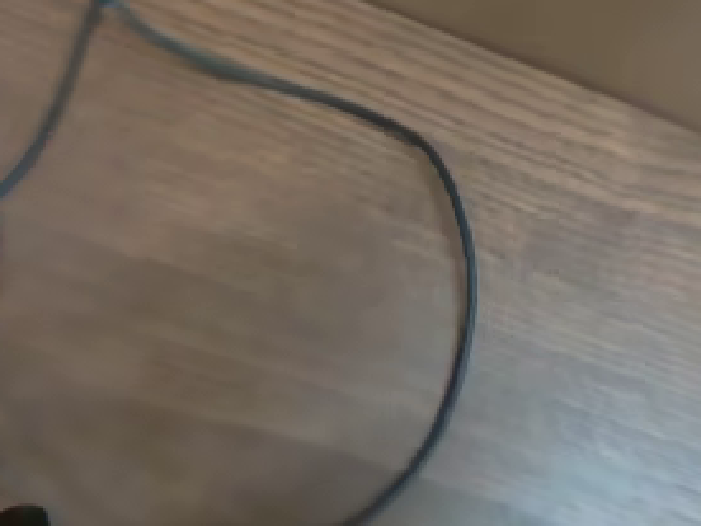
distance from camera to the surface at (54,29)?
34 cm
Determine whether the surface at (29,359) is located at a distance greater than 10 cm from the camera. Yes or no?
yes
How far into the scene is the surface at (364,85), counting from the camera?
33 cm
What's the 3D distance the surface at (593,171) to the surface at (364,85)?
10 cm
So how far away from us is the surface at (582,235) in this picture?
31 cm
Quick one: depth of the surface at (46,166)?
33 cm
